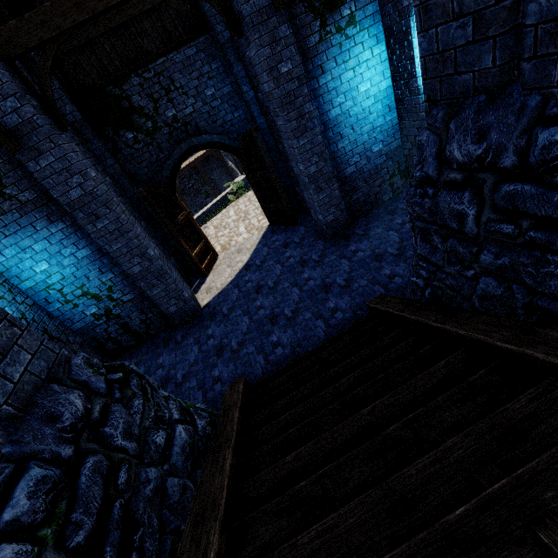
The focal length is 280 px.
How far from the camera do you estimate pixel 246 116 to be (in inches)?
362

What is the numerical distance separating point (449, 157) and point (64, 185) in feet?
22.8

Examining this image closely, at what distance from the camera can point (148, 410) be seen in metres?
3.03

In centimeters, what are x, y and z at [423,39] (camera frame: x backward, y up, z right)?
(-247, 212, 128)

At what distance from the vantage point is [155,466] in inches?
107

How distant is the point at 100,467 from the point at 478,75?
429 cm

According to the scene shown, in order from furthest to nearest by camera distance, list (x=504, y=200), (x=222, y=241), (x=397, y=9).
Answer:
(x=222, y=241)
(x=397, y=9)
(x=504, y=200)

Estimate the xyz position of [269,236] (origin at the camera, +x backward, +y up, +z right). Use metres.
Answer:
(-10.42, 1.58, -0.34)

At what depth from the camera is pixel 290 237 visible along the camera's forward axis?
9672mm

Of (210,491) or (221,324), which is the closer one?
(210,491)

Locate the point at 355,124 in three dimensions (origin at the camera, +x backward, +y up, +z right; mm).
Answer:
(-7406, 4108, 2025)

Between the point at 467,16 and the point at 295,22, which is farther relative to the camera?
the point at 295,22

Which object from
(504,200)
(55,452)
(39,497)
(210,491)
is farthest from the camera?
(210,491)

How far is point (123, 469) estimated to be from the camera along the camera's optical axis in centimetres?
233

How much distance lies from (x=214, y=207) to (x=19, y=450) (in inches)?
674

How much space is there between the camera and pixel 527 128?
2014 millimetres

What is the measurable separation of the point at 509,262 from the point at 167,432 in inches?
148

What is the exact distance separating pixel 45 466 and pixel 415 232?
13.5 ft

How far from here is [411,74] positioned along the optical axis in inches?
253

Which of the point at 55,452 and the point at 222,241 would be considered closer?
the point at 55,452

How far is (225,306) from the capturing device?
812 centimetres

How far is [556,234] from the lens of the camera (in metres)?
2.02

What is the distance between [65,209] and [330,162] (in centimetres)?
643
